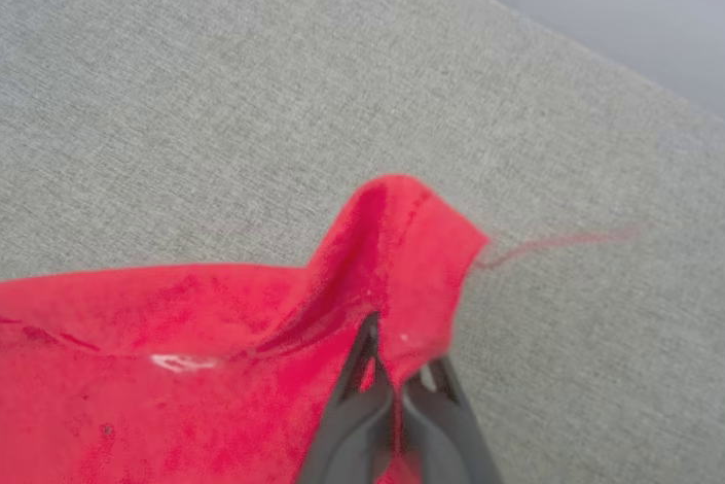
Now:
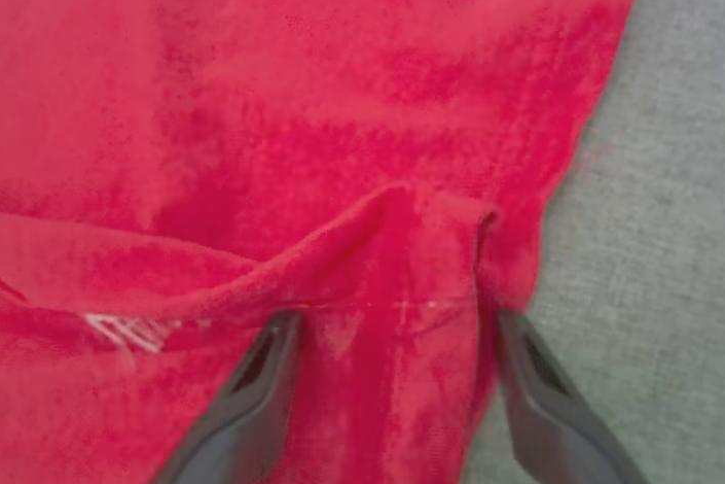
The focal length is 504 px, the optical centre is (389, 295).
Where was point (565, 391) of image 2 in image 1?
on the gripper
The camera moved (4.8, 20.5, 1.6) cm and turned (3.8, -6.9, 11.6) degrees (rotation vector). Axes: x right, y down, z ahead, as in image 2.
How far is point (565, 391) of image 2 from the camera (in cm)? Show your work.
In image 1: it moves with the camera, so can't triangulate
Estimated depth ≈ 8.5 cm
